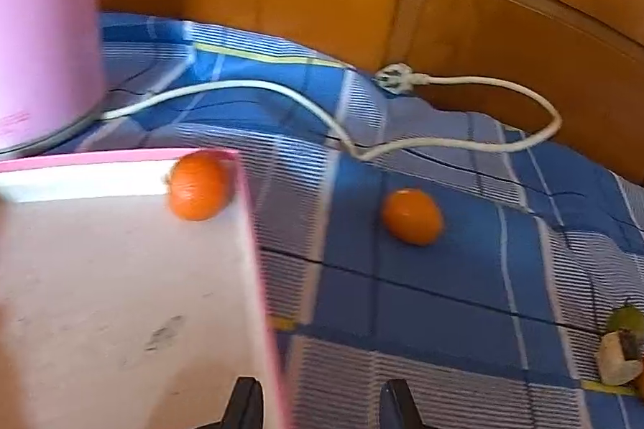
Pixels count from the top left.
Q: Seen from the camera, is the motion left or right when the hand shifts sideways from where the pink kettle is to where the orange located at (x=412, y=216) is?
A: right
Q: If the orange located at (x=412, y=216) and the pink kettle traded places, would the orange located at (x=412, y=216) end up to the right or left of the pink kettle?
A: left
